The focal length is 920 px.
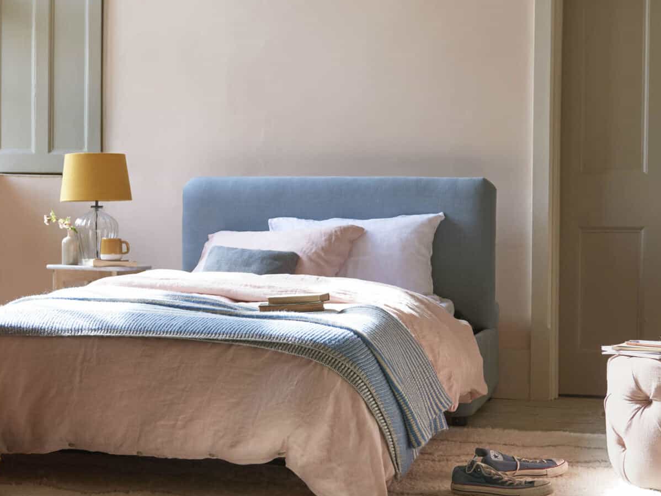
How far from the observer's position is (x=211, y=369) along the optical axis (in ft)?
9.04

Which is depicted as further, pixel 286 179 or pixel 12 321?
pixel 286 179

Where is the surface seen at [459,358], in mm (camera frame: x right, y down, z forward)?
(497, 426, 3560)

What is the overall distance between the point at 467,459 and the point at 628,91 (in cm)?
229

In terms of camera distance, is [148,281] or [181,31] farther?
[181,31]

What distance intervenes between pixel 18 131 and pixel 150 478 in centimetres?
301

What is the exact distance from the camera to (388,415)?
8.84 ft

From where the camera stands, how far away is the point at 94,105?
522cm

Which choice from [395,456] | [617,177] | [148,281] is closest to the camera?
[395,456]

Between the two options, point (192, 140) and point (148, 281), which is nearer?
point (148, 281)

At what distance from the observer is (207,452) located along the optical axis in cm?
271

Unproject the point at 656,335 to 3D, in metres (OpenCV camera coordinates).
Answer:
(1.61, 0.43, 4.56)

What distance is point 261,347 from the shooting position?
8.97 feet

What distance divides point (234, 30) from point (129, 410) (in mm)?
2836

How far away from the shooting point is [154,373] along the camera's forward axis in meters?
2.79

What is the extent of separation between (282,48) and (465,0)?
1.00 metres

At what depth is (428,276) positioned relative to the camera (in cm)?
437

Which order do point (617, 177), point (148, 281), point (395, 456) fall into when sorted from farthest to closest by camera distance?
point (617, 177)
point (148, 281)
point (395, 456)

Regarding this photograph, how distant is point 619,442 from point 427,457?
671 millimetres

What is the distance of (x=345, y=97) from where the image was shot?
4914mm

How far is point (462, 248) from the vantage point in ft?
14.8

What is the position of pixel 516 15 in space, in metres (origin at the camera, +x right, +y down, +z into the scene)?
(0.93, -1.16, 4.66)

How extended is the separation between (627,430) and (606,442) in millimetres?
704
